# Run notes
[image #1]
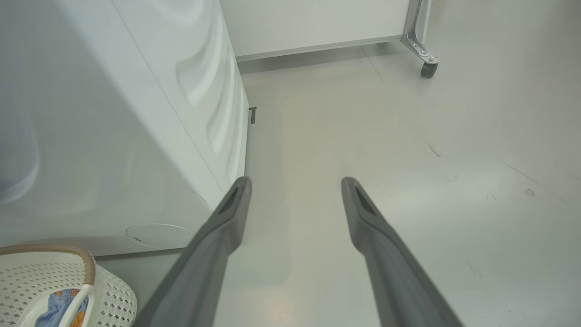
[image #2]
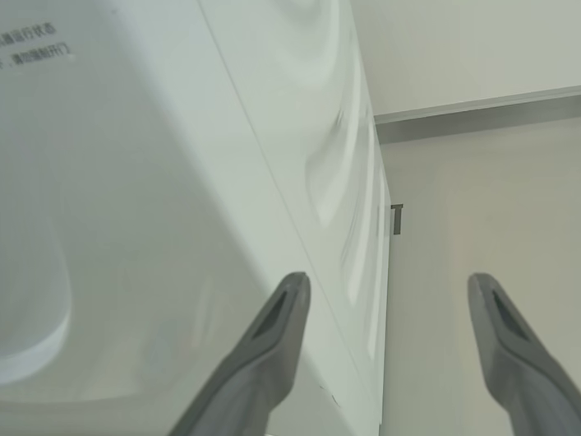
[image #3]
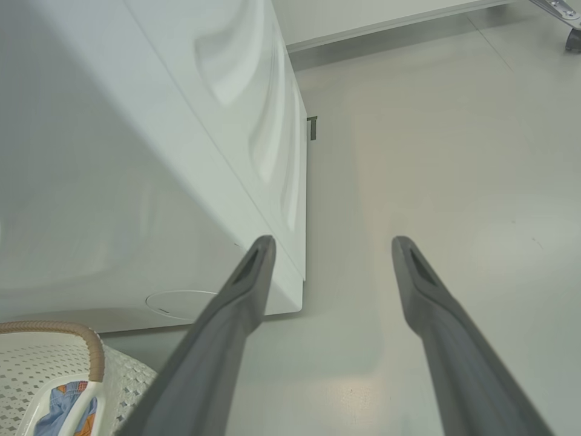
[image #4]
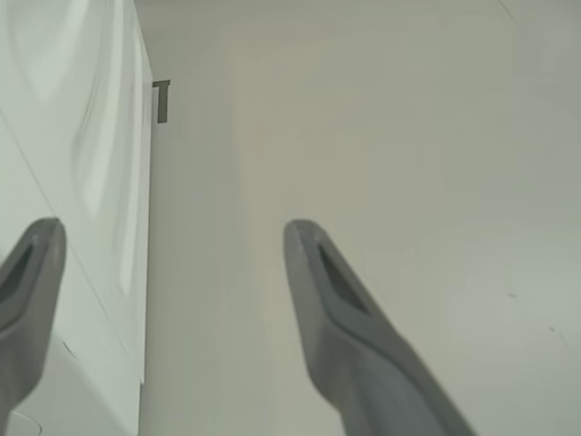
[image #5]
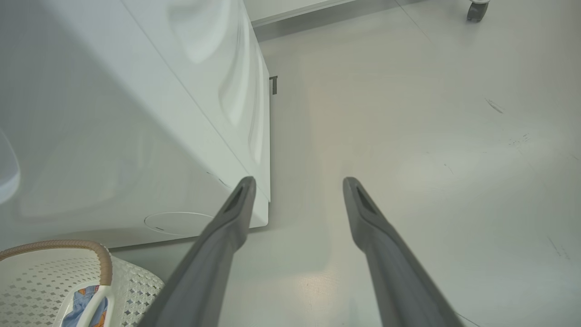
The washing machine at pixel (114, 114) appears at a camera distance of 14.5 cm.
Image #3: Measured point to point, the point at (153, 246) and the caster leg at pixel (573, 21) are 88.8 cm apart.
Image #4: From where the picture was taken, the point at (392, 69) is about 70.6 cm away.
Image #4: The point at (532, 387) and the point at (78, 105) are 36.0 cm apart.
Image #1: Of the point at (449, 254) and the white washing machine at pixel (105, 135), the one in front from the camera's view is the white washing machine at pixel (105, 135).
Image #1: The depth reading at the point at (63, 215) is 25.9 cm.
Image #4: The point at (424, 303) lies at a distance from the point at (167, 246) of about 22.5 cm.
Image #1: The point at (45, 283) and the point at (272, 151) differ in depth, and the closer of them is the point at (45, 283).
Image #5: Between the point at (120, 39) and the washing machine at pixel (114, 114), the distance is 4.6 cm.
